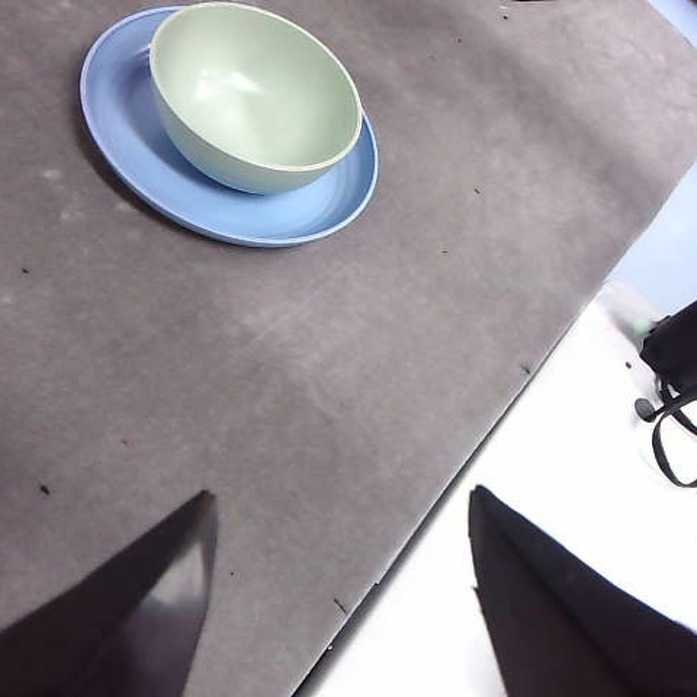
Question: Sideways and up-down adjustment to point the claw at the bowl seen at 256,93? (Unit: cm) Format: JSON Count left and up as positive.
Answer: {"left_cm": 6.5, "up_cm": 7.7}

Question: Suppose you drive the end effector forward by 20 cm. Would you still come up short of the bowl seen at 256,93? Format: JSON
Answer: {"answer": true}

